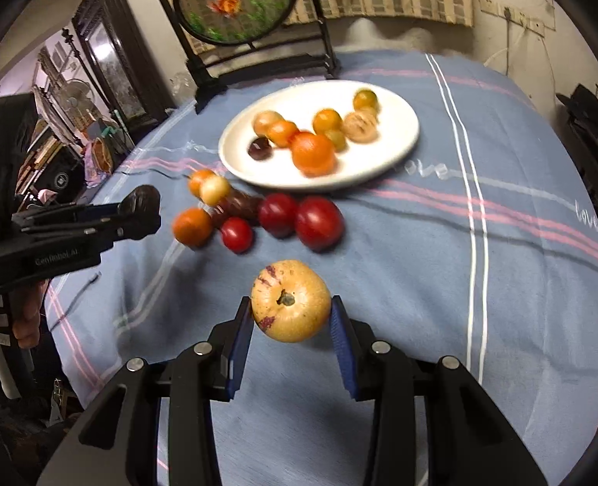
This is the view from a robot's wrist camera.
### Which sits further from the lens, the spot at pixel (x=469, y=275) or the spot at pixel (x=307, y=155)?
spot at pixel (x=307, y=155)

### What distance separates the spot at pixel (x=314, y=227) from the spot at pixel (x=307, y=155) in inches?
3.2

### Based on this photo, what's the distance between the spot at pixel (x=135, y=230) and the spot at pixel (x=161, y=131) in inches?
19.2

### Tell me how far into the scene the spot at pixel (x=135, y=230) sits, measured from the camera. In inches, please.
5.5

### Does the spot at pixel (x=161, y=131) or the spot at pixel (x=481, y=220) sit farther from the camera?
spot at pixel (x=161, y=131)

